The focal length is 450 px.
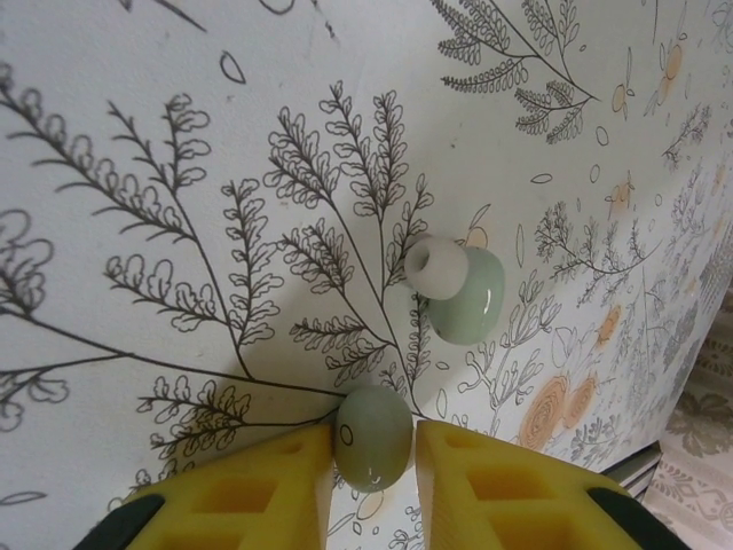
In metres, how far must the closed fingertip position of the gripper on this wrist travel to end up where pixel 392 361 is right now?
0.018

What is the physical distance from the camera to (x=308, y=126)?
6.7 centimetres

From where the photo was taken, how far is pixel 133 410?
6.2 cm

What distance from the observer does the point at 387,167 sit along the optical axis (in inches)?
3.15

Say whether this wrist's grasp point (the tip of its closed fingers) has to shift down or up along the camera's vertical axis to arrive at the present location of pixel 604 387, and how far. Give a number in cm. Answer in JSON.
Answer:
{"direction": "down", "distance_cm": 2.3}

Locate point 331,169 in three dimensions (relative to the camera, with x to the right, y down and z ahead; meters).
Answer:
(-0.006, -0.017, 0.072)

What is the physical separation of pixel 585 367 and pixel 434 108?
0.158 meters

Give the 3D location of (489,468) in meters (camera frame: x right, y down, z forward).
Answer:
(0.019, 0.031, 0.072)

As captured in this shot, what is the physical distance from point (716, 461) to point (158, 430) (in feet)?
1.854

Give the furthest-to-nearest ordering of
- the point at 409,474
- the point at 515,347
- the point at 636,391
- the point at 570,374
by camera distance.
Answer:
the point at 636,391, the point at 570,374, the point at 515,347, the point at 409,474

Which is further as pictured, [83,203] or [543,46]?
[543,46]

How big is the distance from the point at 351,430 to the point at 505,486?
2.9 centimetres

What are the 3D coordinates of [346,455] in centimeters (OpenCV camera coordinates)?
(-0.4, 3.5, 8.5)

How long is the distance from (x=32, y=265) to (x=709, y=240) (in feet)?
1.174

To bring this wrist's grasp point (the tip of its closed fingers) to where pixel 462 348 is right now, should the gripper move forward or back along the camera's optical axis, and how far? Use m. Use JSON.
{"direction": "forward", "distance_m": 0.025}

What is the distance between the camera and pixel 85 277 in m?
0.053

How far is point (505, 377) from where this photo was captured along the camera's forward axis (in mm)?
142

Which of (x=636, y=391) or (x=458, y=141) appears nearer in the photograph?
(x=458, y=141)

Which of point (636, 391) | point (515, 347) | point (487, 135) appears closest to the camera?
point (487, 135)

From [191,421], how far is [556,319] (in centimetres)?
12.6

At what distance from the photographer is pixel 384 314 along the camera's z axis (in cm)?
9.2

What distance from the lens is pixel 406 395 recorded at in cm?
10.7

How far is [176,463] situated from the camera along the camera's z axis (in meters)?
0.070

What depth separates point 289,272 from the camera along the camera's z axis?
7.3 centimetres

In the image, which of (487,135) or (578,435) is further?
(578,435)

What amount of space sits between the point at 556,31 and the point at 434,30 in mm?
42

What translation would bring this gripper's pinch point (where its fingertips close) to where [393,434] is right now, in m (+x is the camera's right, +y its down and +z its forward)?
(0.003, -0.005, -0.008)
